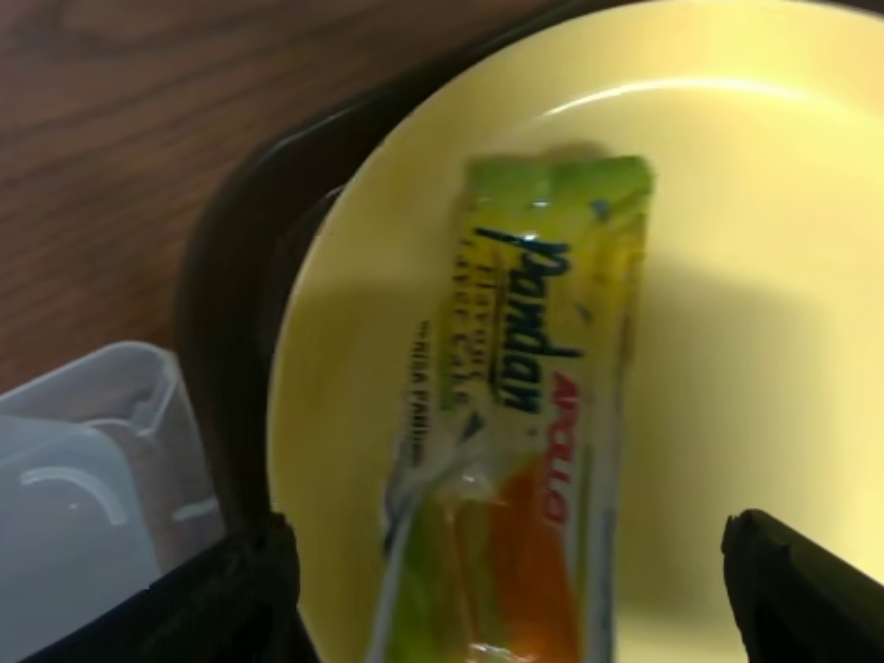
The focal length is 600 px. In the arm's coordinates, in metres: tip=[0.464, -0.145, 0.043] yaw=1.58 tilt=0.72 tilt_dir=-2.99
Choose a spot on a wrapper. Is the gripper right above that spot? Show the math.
Wrapper: pixel (529, 424)
Spot straight below the gripper: (516, 533)
Offset right in the image ≈ 0.002 m
Offset up in the image ≈ 0.021 m
Image right, in the arm's axes = (cos(yaw), sin(yaw)) = (cos(1.58), sin(1.58)) = (-0.009, 1.000)
Image up, in the arm's axes = (-sin(yaw), cos(yaw)) = (-1.000, -0.009)
Move = offset right × image right + offset up × image up = 0.002 × (-0.009, 1.000) + 0.021 × (-1.000, -0.009) = (-0.021, 0.002) m
Goal = tip + move = (0.464, -0.145) + (-0.021, 0.002) = (0.443, -0.143) m
Length of the move = √((-0.021)² + 0.002²) = 0.021 m
Lined up (within 0.02 m)? 0.021 ≥ 0.02, so no
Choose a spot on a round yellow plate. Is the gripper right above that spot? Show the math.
Round yellow plate: pixel (835, 275)
Spot straight below the gripper: (516, 533)
Offset right in the image ≈ 0.072 m
Offset up in the image ≈ 0.057 m
Image right, in the arm's axes = (cos(yaw), sin(yaw)) = (cos(1.58), sin(1.58)) = (-0.009, 1.000)
Image up, in the arm's axes = (-sin(yaw), cos(yaw)) = (-1.000, -0.009)
Move = offset right × image right + offset up × image up = 0.072 × (-0.009, 1.000) + 0.057 × (-1.000, -0.009) = (-0.058, 0.071) m
Goal = tip + move = (0.464, -0.145) + (-0.058, 0.071) = (0.406, -0.074) m
Length of the move = √((-0.058)² + 0.071²) = 0.092 m
Lined up (within 0.02 m)? 0.092 ≥ 0.02, so no
